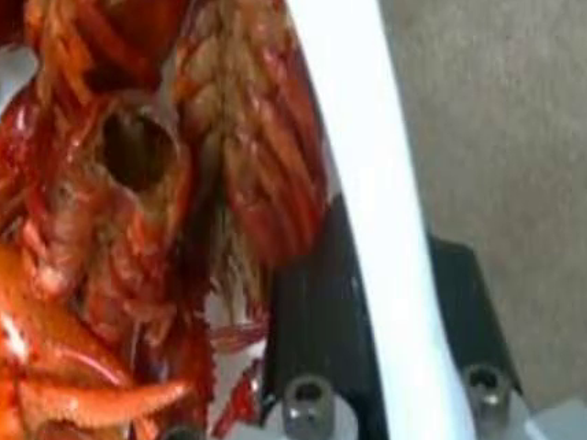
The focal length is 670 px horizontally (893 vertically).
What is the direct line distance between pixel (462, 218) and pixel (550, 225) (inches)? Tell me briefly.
3.6 inches or so.

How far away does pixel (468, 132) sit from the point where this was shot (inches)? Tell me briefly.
Its depth is about 28.5 inches.

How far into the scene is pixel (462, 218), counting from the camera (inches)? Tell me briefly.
I'd estimate 29.3 inches.

